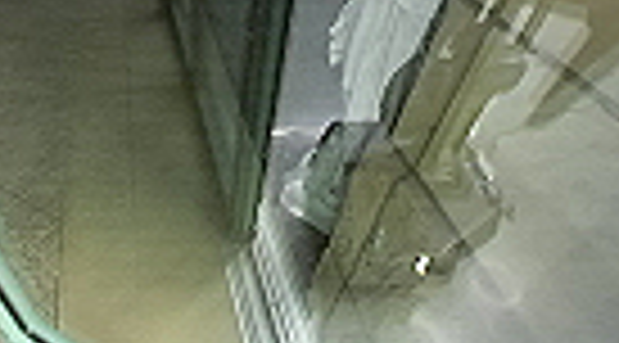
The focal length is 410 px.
Input: How far off is pixel (74, 191) from whoever took this picture? (Unit: m) Just the number.
Output: 1.44
Input: Which one is closer up, pixel (83, 268) or pixel (196, 164)?
Output: pixel (83, 268)
Input: Which has more distance from the camera: pixel (160, 300) or pixel (205, 227)?
Output: pixel (205, 227)
Input: Please tell me the depth of pixel (42, 182) as seen from the camera. (Unit: m) Just the number.
Output: 1.41
Input: Pixel (51, 191) — depth? (Unit: m) Just the number.
Output: 1.41
Input: Measure how far pixel (51, 191) and pixel (74, 191) are from each other. (Unit: m) Just the number.
Output: 0.07
